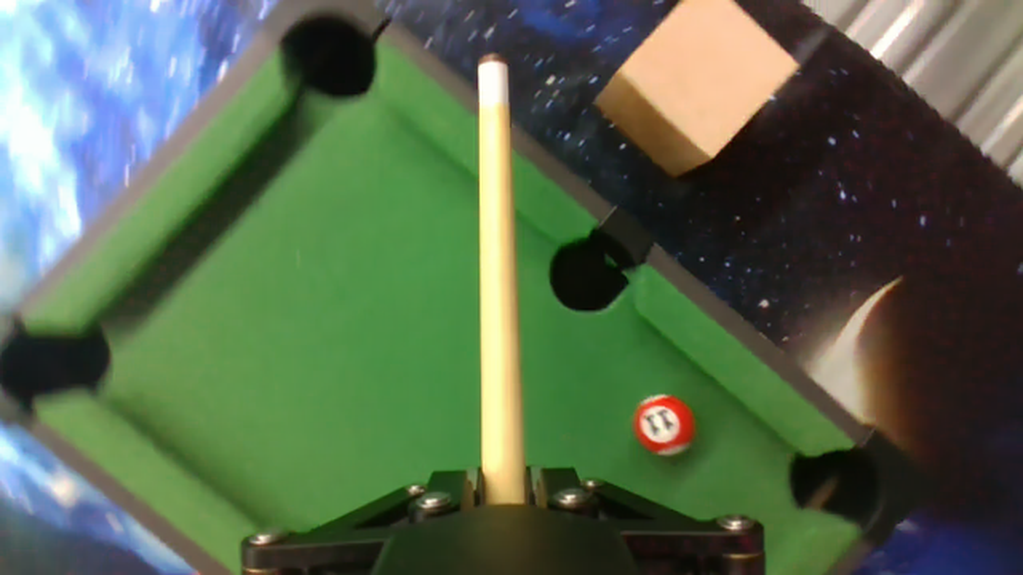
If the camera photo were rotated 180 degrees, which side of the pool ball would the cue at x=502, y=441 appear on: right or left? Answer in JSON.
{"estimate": "right"}

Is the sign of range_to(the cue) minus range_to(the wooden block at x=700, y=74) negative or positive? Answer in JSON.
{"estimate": "negative"}

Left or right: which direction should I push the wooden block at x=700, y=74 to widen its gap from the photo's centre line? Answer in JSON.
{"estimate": "right"}

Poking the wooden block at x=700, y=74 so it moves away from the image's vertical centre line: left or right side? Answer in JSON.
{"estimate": "left"}

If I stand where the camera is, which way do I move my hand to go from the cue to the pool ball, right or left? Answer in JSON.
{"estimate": "right"}

